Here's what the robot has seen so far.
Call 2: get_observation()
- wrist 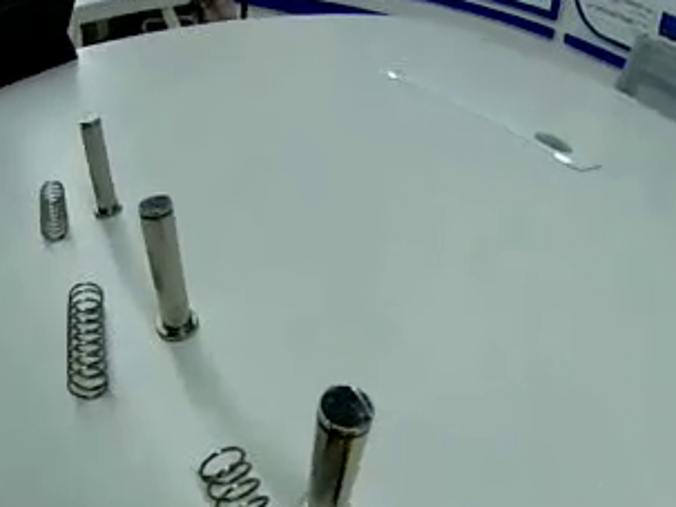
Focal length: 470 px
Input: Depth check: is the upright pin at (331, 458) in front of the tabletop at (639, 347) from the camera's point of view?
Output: yes
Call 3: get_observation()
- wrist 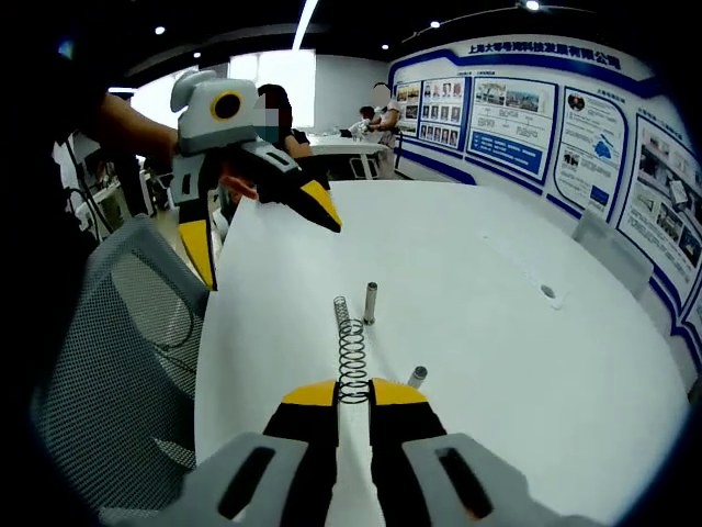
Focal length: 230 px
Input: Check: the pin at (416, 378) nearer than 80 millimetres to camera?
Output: no
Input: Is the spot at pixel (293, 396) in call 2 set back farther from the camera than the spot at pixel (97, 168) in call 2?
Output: no
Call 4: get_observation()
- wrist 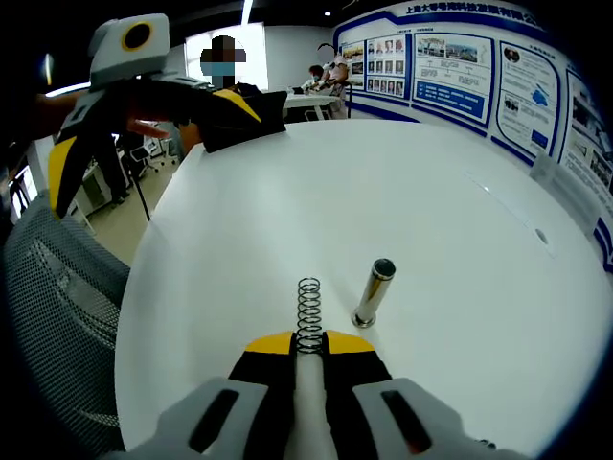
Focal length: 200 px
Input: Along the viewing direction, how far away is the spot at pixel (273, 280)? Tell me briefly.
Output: 154 millimetres, roughly.
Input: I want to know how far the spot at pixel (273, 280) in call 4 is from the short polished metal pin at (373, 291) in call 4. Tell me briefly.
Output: Around 84 millimetres.
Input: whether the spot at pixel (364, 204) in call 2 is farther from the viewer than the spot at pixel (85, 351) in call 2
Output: yes
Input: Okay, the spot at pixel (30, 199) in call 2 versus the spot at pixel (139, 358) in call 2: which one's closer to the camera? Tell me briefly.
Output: the spot at pixel (139, 358) in call 2
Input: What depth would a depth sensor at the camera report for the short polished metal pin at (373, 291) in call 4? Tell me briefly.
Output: 96 millimetres or so.
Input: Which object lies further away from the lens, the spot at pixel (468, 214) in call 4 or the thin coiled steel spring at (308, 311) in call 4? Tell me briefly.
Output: The spot at pixel (468, 214) in call 4 is farther.
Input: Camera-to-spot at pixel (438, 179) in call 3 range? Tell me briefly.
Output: Looks like 3069 millimetres.
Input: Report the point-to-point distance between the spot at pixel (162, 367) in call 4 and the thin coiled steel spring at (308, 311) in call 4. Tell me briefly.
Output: Around 121 millimetres.
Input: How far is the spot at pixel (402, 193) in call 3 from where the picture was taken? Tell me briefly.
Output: Estimated at 718 millimetres.
